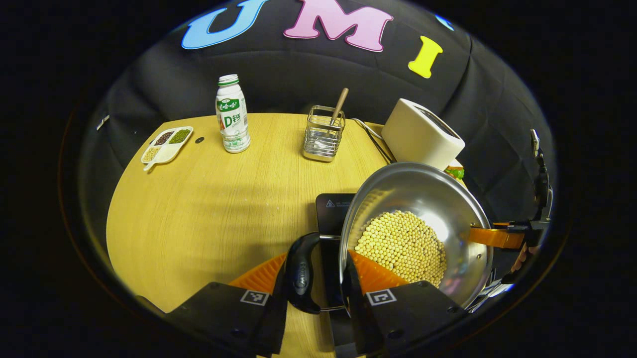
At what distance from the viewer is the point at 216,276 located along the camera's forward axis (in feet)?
0.530

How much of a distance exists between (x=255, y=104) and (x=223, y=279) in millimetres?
600

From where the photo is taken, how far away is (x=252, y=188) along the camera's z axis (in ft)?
0.927

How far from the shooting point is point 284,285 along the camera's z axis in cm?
8.5

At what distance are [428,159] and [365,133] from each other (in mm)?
249

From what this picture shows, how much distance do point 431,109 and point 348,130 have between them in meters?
0.531

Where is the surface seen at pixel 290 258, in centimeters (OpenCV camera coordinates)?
(-2.1, 6.8, 11.1)

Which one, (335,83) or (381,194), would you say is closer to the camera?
(381,194)

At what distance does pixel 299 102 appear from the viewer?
1.715 ft

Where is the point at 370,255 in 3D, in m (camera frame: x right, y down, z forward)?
(0.065, 0.102, 0.170)

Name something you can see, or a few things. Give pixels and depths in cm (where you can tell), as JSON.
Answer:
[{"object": "steel pot", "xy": [415, 198], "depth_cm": 22.1}, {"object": "bottle", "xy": [231, 120], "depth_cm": 26.4}, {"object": "wire basket", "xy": [324, 134]}, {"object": "toaster", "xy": [420, 134], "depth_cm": 28.6}, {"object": "black induction cooktop", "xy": [332, 212], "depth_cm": 21.4}]

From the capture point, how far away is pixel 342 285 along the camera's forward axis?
8.9cm

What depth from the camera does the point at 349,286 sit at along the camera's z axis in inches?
3.19

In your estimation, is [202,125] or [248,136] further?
[202,125]

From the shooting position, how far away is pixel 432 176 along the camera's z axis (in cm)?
19.7

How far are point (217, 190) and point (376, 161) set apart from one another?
375mm

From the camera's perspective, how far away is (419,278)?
0.486ft

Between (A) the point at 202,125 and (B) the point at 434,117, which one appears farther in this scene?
(A) the point at 202,125
